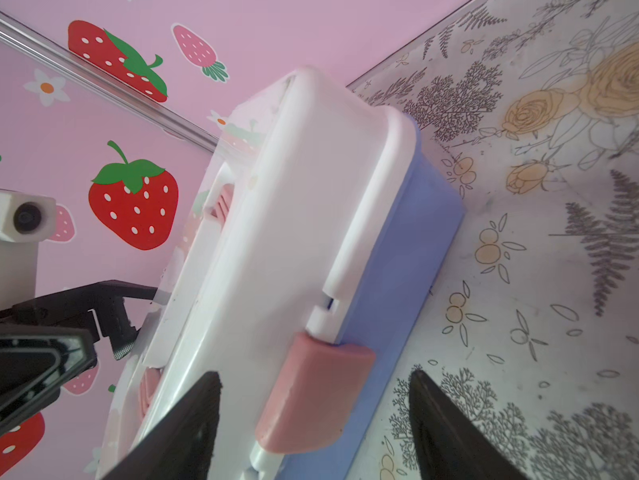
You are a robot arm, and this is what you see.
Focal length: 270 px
**does the camera sit more than 9 cm from point (331,393)
True or false?**
true

**Check which of point (402,22) and point (498,169) is farther from the camera.**
point (402,22)

**Distance to point (147,136) exceeds distance to point (516,450) by how much?**
about 48.4 cm

**Does the camera see point (252,29) at a greater distance than point (152,83)? True or false?**
false

